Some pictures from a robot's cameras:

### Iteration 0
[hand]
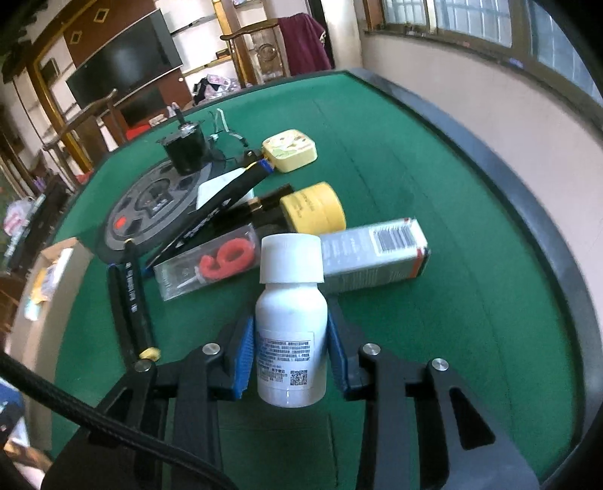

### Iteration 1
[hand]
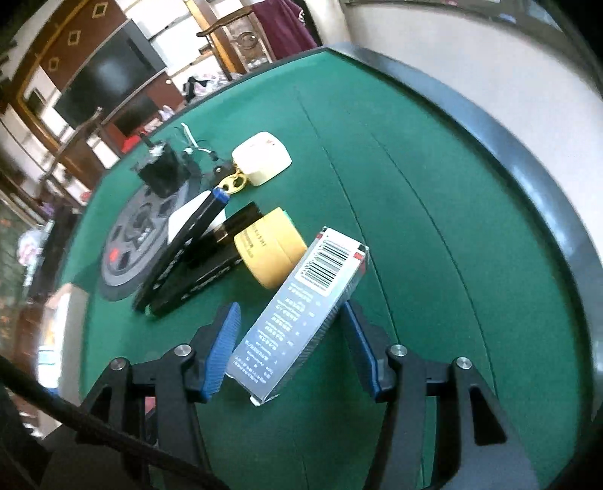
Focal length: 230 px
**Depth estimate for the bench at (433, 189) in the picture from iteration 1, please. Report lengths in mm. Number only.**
141

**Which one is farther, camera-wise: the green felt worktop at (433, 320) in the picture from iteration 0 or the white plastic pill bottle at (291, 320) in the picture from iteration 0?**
green felt worktop

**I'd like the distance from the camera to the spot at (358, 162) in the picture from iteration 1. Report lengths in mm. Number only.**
180

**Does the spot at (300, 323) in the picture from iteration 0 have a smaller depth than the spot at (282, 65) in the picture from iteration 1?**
yes

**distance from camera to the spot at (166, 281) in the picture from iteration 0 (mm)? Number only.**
160

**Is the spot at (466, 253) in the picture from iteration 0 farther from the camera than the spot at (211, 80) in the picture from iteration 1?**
no

